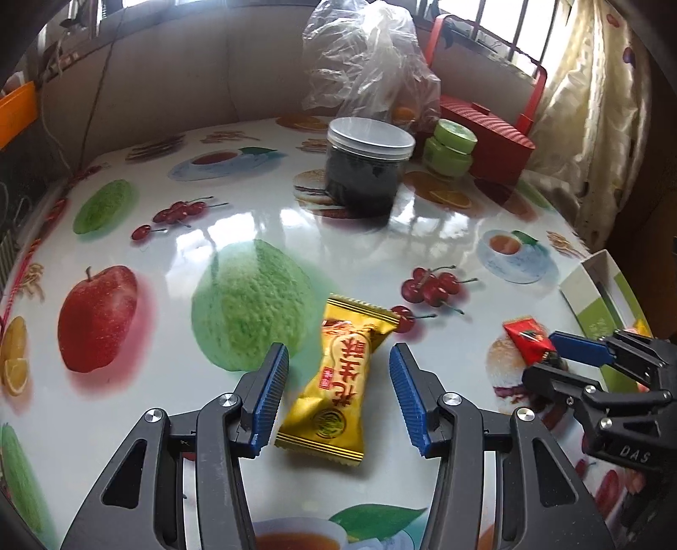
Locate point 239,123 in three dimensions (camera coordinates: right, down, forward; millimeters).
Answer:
(-142, -236, 311)

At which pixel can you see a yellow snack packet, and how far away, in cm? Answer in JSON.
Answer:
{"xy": [339, 381], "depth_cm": 10.6}

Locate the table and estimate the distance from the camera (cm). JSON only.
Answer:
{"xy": [254, 237], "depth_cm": 17.5}

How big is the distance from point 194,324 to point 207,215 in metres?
0.097

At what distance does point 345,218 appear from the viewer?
199mm

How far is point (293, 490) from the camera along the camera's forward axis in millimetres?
89

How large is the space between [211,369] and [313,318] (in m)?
0.063

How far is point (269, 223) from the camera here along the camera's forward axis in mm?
185

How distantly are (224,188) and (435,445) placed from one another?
0.775 feet

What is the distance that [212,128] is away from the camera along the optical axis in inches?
11.67

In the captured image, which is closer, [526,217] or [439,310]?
[439,310]

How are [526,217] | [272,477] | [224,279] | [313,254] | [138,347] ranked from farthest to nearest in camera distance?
1. [526,217]
2. [313,254]
3. [224,279]
4. [138,347]
5. [272,477]

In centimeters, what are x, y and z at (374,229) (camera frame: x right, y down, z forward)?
(2.9, -4.2, 19.5)

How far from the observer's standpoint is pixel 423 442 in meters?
0.066

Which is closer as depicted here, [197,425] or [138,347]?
[197,425]

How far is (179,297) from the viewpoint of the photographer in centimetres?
13.8

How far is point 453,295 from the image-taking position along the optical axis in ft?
0.547

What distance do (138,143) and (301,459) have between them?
44.5 centimetres

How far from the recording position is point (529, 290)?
18.2 centimetres
